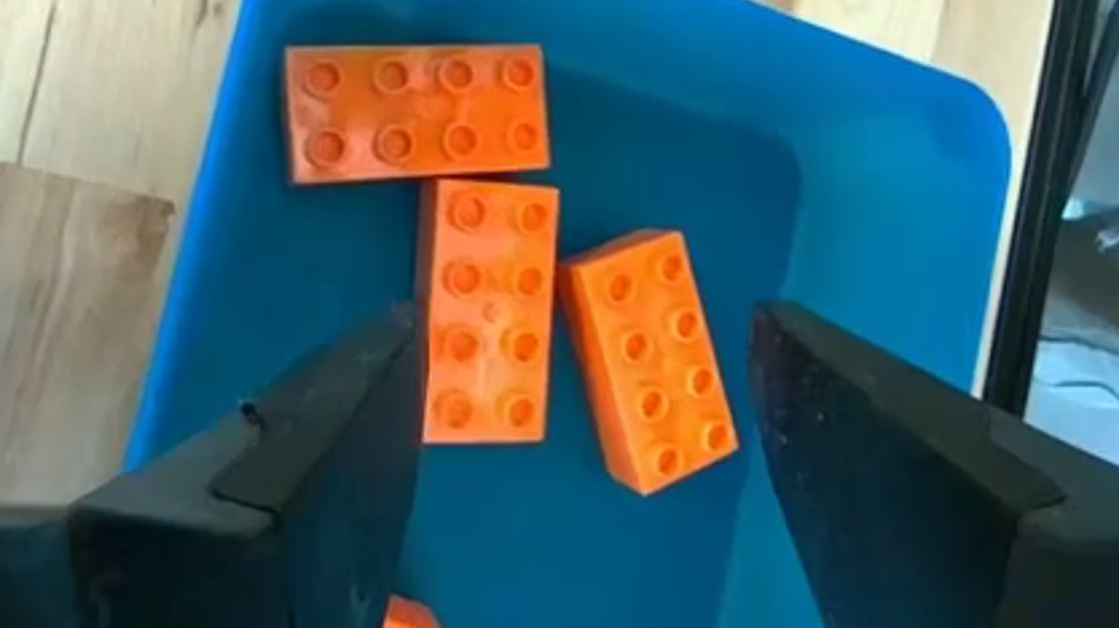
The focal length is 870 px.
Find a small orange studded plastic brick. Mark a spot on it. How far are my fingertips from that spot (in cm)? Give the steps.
Where the fingertips would meet: pixel (604, 342), depth ≈ 11.0 cm
Small orange studded plastic brick: pixel (492, 221), depth ≈ 21.6 cm
Ahead = object depth - fingertip depth = 21.6 - 11.0 = 10.6 cm
Right of the fingertips ≈ -1.8 cm
Down from the fingertips ≈ -1.1 cm
Distance = sqrt(ahead^2 + right^2 + down^2) = sqrt(10.6^2 + (-1.8)^2 + (-1.1)^2) = 10.8 cm
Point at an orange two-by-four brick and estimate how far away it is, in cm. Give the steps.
Location: (401, 111)
Opposite edges: (287, 115), (542, 107)
Span in the image = sqrt((542 - 287)^2 + (115 - 107)^2) = 255 px
Physical span ≈ 6.2 cm
Distance = focal length * physical span / span in the image = 870 * 6.2 / 255 = 21.2 cm
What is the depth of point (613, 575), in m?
0.250
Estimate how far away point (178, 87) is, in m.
0.212
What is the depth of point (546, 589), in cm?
24.3
